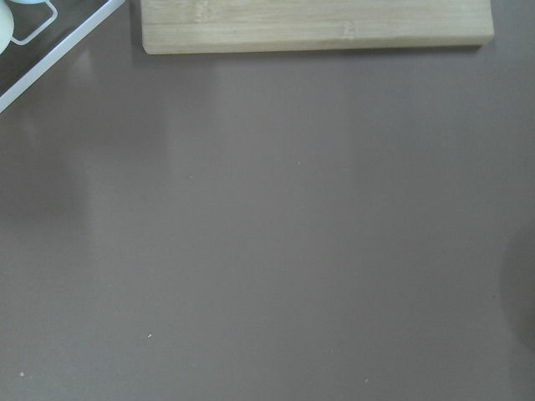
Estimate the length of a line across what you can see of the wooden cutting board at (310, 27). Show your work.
True size ≈ 32.8 cm
Edges: (141, 27), (493, 27)
Size in the image = 493 - 141 = 352 px
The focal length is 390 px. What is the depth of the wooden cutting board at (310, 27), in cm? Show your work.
Distance = focal length · true size / size in the image = 390 · 32.8 / 352 = 36.3 cm
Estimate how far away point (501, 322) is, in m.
0.363
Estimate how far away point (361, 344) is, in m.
0.350
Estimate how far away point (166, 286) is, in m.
0.339
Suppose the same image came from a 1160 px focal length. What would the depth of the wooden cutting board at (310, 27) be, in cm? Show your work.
Distance = focal length · true size / size in the image = 1160 · 32.8 / 352 = 108.1 cm
